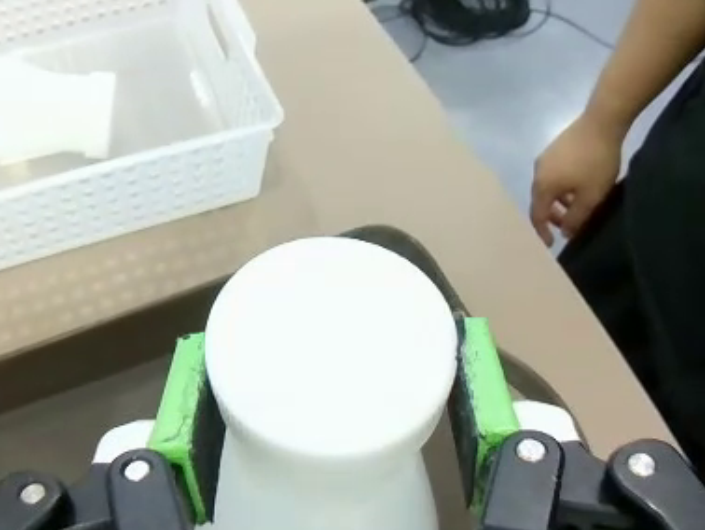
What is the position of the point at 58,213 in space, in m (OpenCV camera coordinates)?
(-0.153, -0.025, 0.329)

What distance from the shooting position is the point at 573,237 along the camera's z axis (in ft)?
2.152

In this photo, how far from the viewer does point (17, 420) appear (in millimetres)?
310

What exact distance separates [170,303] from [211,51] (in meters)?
0.186

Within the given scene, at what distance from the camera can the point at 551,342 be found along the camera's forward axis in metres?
0.376

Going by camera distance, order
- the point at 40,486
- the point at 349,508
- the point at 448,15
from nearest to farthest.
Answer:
the point at 40,486, the point at 349,508, the point at 448,15

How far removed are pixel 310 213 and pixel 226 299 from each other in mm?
270

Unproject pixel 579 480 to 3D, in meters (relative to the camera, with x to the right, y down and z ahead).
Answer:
(0.037, 0.036, 0.103)

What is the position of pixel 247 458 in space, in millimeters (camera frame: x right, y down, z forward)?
(-21, 39, 131)

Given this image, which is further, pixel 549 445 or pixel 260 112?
pixel 260 112

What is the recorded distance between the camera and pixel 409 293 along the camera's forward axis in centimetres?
13.7

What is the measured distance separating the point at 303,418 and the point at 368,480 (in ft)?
0.065

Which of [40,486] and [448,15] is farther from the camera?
[448,15]

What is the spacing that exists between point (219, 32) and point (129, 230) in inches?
5.53

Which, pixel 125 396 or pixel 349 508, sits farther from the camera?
pixel 125 396

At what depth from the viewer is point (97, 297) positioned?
355mm

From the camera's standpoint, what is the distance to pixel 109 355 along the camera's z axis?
0.324m

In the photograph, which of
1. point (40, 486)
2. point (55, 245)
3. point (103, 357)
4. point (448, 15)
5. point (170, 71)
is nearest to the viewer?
point (40, 486)

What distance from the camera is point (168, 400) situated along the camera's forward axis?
124 mm

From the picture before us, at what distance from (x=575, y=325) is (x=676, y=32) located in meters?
0.262

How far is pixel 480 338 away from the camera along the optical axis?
0.136 m

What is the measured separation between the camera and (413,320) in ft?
0.440

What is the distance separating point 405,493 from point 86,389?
0.772 feet
